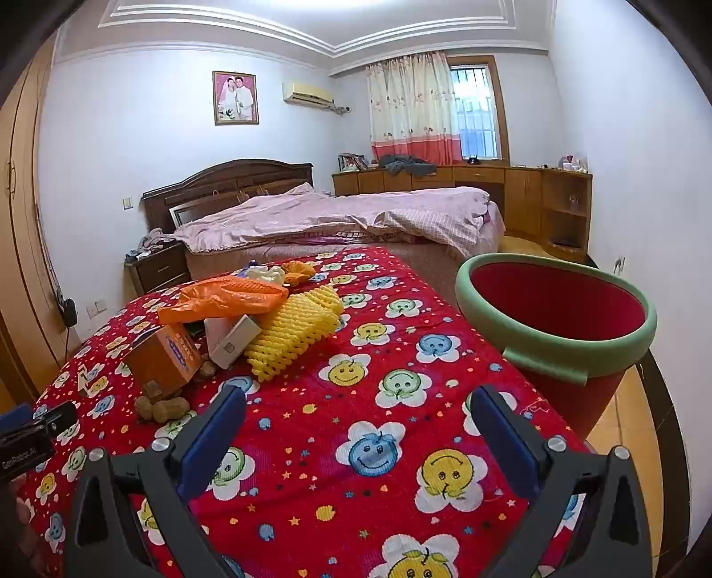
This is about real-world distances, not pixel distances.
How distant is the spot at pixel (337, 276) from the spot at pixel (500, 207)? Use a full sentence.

The spot at pixel (500, 207) and the spot at pixel (337, 276) sit about 3.01 m from each other.

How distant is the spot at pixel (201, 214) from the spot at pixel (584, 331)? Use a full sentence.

The spot at pixel (584, 331) and the spot at pixel (201, 214) sit about 2.50 m from each other.

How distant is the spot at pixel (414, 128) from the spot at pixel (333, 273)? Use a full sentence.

The spot at pixel (333, 273) and the spot at pixel (414, 128) sit about 3.50 m from each other.

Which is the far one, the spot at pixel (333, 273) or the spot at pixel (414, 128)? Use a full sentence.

As for the spot at pixel (333, 273) and the spot at pixel (414, 128), the farther away is the spot at pixel (414, 128).

